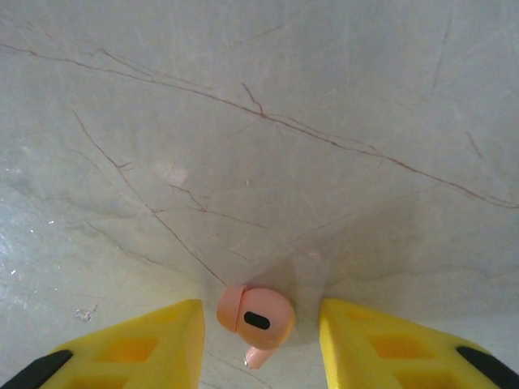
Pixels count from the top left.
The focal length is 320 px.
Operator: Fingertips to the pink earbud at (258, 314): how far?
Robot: 0.3 inches
